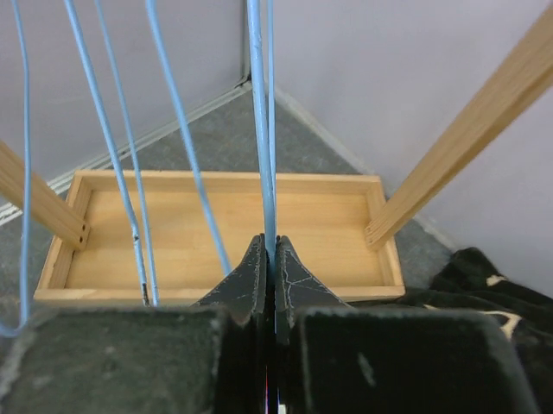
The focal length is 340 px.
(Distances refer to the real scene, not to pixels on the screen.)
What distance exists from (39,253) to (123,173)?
195 millimetres

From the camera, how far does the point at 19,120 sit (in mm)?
568

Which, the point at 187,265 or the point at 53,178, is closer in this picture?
the point at 187,265

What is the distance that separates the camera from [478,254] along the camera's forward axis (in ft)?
1.955

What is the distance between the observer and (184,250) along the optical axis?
595mm

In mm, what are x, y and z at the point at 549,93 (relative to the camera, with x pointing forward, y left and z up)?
(399, -327, 137)

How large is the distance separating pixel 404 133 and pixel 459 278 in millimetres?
276

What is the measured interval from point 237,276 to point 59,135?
2.277 ft

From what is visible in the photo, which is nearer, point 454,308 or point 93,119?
point 454,308

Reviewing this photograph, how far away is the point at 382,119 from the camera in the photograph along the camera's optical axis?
2.045 ft

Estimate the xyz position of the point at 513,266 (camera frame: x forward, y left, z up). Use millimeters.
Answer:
(575, -409, -102)

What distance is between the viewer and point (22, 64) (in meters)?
0.514

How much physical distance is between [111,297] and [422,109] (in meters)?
0.568

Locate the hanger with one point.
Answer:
(261, 129)

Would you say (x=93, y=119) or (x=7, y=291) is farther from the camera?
(x=93, y=119)

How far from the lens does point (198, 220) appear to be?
2.057ft

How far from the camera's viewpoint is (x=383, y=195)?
25.25 inches

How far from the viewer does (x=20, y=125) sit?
1.890 feet
